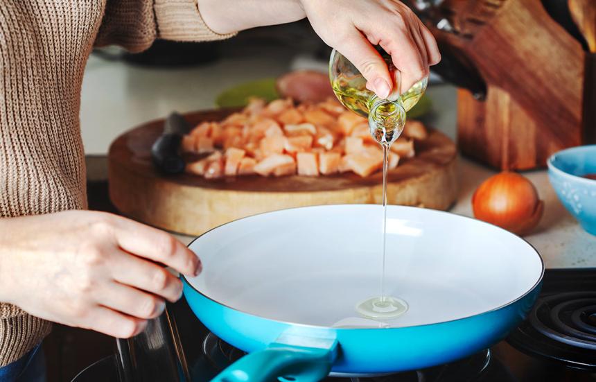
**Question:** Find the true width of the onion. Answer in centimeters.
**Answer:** 7.6

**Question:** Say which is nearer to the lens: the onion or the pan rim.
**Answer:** pan rim

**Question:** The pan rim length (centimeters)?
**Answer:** 28.8

